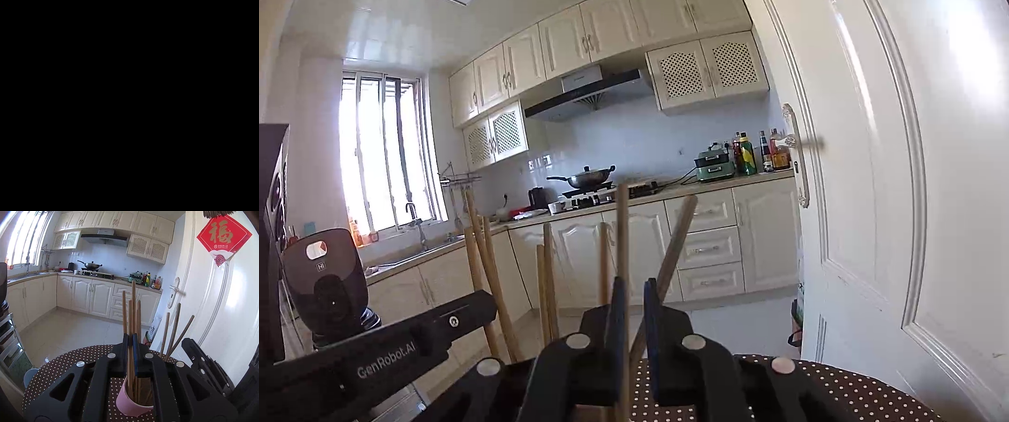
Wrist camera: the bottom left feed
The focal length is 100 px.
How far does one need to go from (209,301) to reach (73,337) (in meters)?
1.473

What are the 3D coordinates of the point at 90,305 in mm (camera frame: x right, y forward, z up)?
(-700, 1696, 99)

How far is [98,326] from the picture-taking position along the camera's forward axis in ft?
5.286

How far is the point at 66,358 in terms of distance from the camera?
0.752 feet

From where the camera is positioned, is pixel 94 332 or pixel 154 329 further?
pixel 94 332

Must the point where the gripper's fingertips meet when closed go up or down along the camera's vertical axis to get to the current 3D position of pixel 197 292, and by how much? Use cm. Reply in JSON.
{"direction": "up", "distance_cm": 14.0}

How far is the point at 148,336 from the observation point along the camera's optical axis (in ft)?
4.185

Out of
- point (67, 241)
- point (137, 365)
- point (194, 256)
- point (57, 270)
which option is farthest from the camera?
point (57, 270)

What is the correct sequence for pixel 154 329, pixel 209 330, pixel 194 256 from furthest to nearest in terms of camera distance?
1. pixel 154 329
2. pixel 194 256
3. pixel 209 330

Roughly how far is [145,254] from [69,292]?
1.575m

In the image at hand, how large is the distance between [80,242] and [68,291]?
3.548ft

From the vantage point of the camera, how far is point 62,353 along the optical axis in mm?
895

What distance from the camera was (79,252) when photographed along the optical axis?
1.726m

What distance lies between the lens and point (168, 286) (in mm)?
1441

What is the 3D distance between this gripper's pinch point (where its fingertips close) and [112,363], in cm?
6.3

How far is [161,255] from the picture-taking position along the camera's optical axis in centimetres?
160.9

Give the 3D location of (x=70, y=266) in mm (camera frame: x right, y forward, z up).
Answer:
(-1296, 1732, 965)

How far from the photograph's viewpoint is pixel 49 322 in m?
1.254

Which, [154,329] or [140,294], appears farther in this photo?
[140,294]

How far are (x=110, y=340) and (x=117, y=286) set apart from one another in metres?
0.846

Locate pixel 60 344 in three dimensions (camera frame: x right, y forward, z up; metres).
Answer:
(-0.873, 0.989, -0.416)

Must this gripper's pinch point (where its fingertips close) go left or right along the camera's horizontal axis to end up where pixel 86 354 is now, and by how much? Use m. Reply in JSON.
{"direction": "left", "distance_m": 0.137}

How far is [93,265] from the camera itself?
1.647 metres

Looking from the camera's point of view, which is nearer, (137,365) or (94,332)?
(137,365)

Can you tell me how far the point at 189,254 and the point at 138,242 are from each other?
1346 mm

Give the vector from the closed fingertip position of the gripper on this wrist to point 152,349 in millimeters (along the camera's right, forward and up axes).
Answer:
(206, 739, -308)

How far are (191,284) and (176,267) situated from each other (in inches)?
35.86
